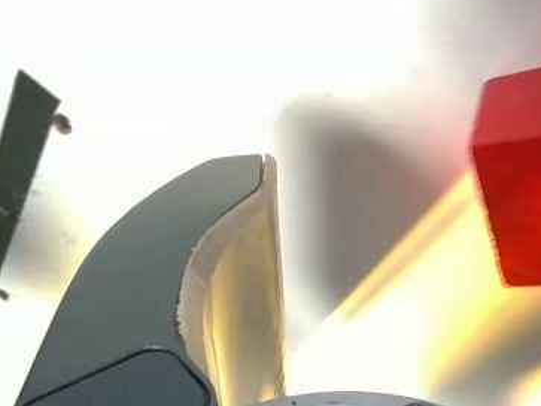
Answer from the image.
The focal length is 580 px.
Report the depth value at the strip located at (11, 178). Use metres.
Approximately 0.26 metres

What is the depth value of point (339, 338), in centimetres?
Approximately 23 centimetres

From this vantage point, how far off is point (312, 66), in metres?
Approximately 0.18 metres

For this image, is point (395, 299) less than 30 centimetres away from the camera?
Yes

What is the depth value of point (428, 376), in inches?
Approximately 9 inches

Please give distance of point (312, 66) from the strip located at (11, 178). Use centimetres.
Approximately 16 centimetres

